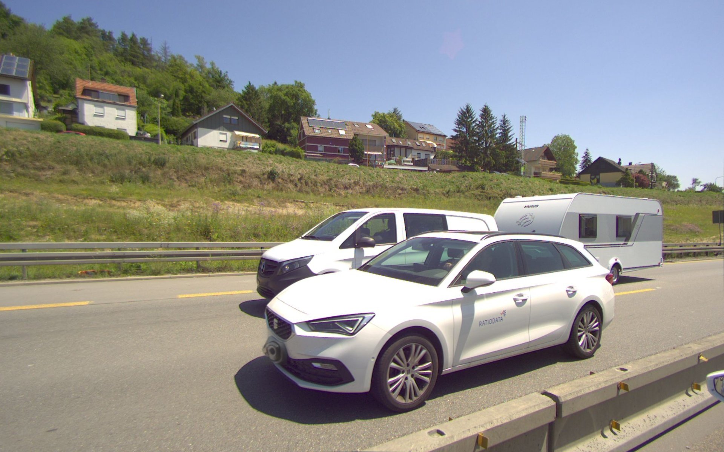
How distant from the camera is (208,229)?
52.1 feet

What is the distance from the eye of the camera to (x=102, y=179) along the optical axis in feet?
99.6

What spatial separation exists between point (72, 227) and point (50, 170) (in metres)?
20.8

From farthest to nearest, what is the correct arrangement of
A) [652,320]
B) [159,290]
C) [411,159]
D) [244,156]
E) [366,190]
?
[411,159] > [366,190] > [244,156] > [159,290] > [652,320]

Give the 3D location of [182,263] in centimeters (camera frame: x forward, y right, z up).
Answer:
(1141, -561, -103)

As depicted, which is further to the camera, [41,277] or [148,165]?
[148,165]

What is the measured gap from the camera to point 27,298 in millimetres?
6931

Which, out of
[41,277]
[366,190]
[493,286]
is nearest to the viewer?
[493,286]

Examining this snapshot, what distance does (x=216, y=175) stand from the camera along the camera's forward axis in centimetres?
3661

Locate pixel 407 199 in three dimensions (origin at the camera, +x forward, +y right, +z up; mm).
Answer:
(46643, 5389, 3477)

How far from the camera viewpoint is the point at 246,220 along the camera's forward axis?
17.4 m

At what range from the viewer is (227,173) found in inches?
1506

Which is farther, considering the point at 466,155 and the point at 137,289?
the point at 466,155

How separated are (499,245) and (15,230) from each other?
15.9 m

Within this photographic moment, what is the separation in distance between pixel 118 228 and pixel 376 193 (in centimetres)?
3483

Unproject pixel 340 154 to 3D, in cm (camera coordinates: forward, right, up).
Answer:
(6862, -447, 1316)

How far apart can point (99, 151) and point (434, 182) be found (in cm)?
3922

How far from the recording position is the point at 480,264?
5457 mm

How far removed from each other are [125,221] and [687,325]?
1696 cm

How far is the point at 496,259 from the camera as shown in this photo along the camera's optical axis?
4451 mm

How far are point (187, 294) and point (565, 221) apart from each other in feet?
30.9

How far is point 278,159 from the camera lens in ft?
147

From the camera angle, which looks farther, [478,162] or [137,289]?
[478,162]
